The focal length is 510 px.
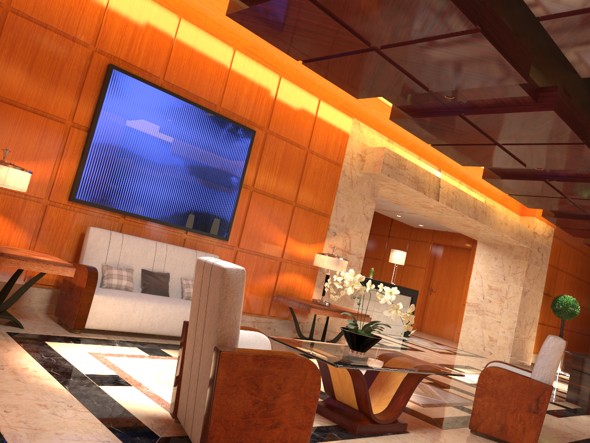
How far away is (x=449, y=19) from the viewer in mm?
4217

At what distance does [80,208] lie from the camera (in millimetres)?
5174

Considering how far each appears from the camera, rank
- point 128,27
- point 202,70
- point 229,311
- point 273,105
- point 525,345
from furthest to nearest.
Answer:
point 525,345 → point 273,105 → point 202,70 → point 128,27 → point 229,311

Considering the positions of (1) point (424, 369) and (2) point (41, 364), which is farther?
(1) point (424, 369)

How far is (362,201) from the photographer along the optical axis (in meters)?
8.29

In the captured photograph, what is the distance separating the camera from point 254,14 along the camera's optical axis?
4.94 metres

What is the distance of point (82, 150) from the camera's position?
202 inches

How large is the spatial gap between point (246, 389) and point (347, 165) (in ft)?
19.2

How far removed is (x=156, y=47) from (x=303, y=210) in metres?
3.00

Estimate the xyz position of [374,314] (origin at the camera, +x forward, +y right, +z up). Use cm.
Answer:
(1137, 178, -253)

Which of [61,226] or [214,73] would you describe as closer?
[61,226]

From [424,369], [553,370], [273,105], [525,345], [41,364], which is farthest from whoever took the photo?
[525,345]

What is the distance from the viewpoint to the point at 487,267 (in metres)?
12.7

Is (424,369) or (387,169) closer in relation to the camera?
(424,369)

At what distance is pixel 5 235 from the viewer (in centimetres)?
471

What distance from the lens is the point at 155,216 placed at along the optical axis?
567cm

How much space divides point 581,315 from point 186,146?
15.0m

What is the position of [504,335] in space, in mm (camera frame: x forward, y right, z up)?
(12031, 4935, -3163)

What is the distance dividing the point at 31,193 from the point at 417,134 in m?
5.06

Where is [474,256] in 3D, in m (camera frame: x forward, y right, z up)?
(13.09, 4.60, -1.43)

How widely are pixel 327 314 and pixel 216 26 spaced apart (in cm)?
381

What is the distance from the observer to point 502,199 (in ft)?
38.4

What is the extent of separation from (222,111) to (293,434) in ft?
14.7
